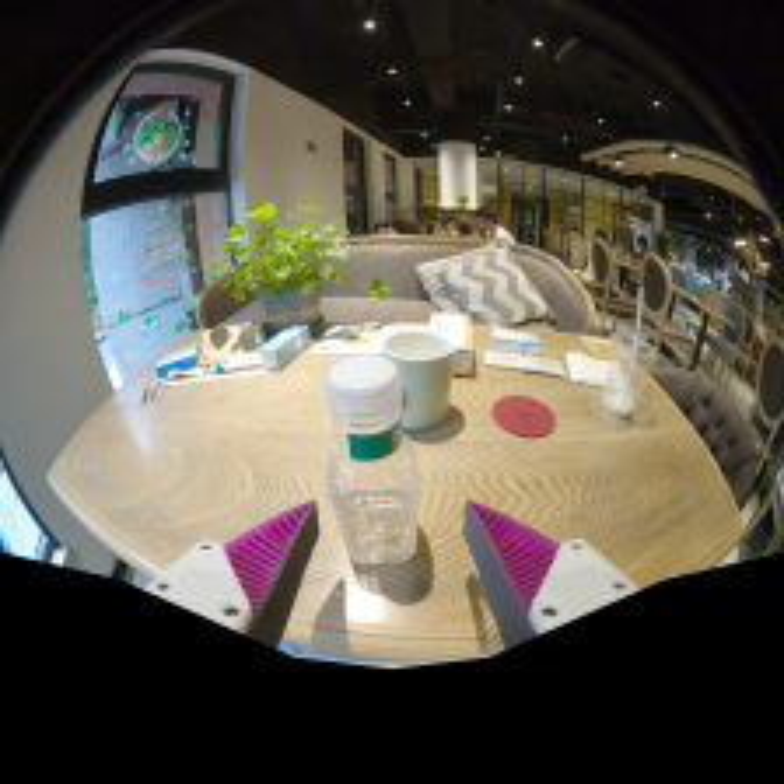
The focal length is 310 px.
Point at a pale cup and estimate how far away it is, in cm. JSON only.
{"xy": [421, 376], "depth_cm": 32.0}
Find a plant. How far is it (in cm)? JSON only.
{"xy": [278, 257], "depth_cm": 50.8}
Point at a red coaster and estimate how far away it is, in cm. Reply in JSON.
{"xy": [526, 414], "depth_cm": 38.1}
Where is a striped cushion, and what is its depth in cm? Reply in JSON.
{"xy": [484, 288], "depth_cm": 119.5}
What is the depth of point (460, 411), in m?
0.396
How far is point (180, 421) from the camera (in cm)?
38.5
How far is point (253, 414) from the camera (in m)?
0.398
